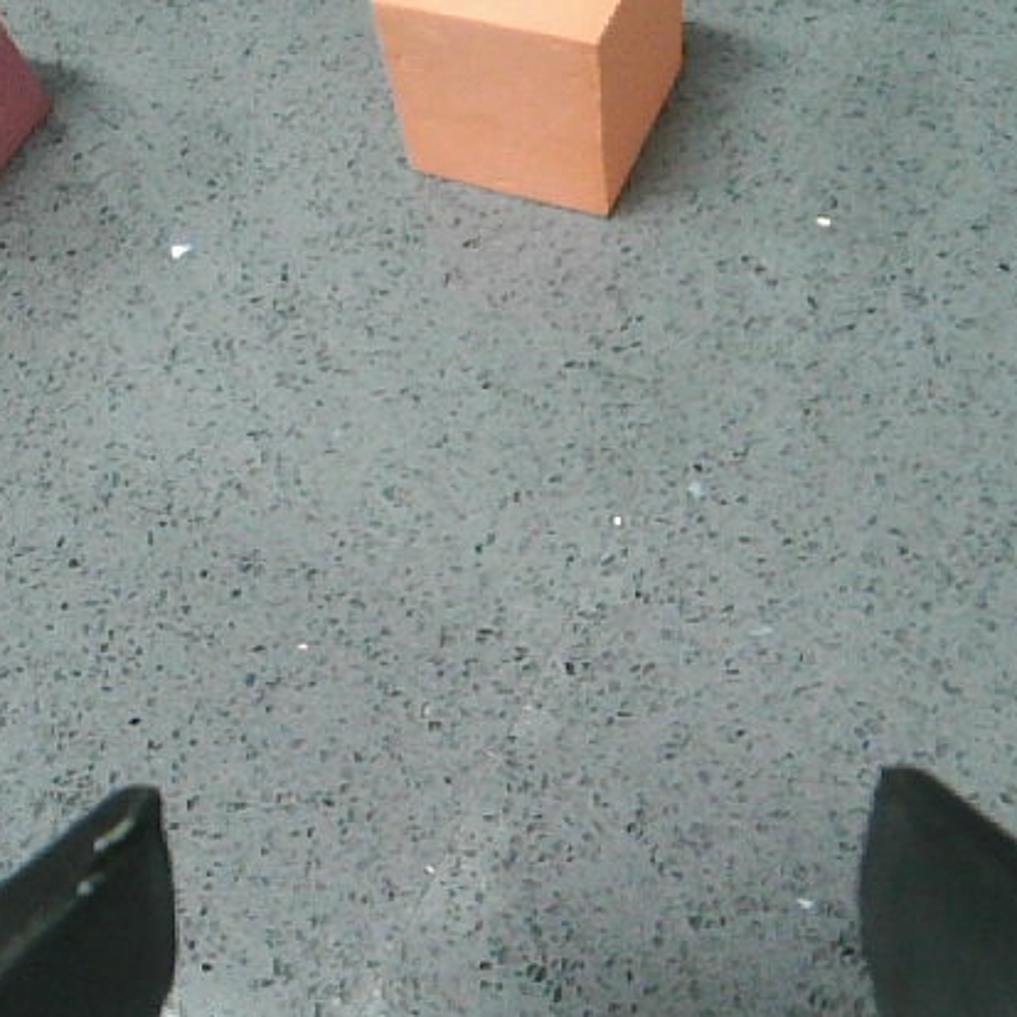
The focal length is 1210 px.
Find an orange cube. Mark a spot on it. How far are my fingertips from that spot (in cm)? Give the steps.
Where the fingertips would meet: at (545, 870), depth ≈ 11.7 cm
Orange cube: at (530, 80), depth ≈ 30.6 cm
Forward = object depth − fingertip depth = 30.6 − 11.7 = 18.9 cm
Right of the fingertips ≈ 0.1 cm
Down from the fingertips ≈ -14.7 cm
Total distance = √(forward² + right² + down²) = √(18.9² + 0.1² + (-14.7)²) = 23.9 cm
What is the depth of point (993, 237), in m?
0.32
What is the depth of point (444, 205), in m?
0.35
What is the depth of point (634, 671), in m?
0.28
